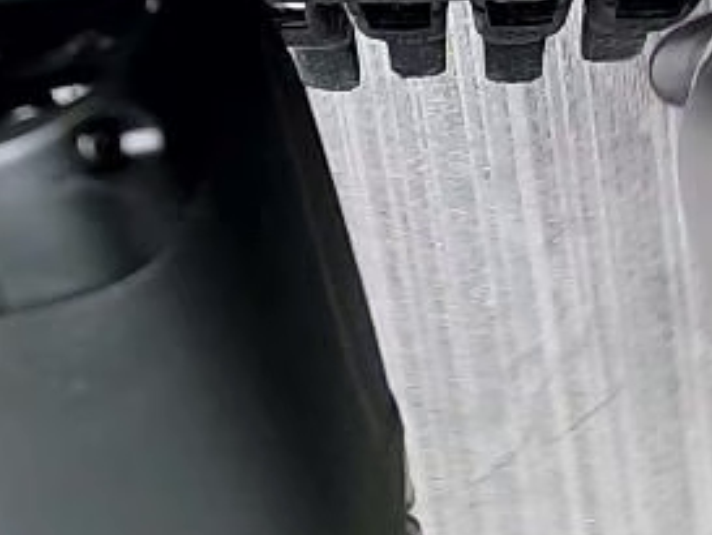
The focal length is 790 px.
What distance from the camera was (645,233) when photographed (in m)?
0.667

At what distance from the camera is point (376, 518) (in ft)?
0.271

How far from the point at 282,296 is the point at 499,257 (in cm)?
67.1

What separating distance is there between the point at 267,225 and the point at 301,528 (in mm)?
28

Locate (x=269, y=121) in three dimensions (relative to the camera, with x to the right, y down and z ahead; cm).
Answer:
(-0.8, -1.3, 7.1)

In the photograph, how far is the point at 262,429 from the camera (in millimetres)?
69

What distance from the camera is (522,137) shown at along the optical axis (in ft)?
2.250

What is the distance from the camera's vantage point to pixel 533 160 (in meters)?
0.688

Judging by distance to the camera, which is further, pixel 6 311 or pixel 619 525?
pixel 619 525

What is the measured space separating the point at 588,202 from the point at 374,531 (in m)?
0.637

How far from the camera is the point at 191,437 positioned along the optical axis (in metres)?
0.065

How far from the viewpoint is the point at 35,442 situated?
0.211ft

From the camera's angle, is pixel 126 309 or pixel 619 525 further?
pixel 619 525

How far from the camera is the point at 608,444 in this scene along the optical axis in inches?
28.98

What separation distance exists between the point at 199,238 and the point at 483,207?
2.203 ft

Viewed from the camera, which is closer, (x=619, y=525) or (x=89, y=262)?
(x=89, y=262)

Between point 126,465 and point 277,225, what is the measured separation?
23 millimetres

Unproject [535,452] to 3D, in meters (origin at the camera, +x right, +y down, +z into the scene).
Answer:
(0.177, 0.181, 0.767)

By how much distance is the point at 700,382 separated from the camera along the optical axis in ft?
2.247

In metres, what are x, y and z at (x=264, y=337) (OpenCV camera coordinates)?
(-0.008, 0.006, 0.068)

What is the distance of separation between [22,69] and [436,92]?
2.198 feet
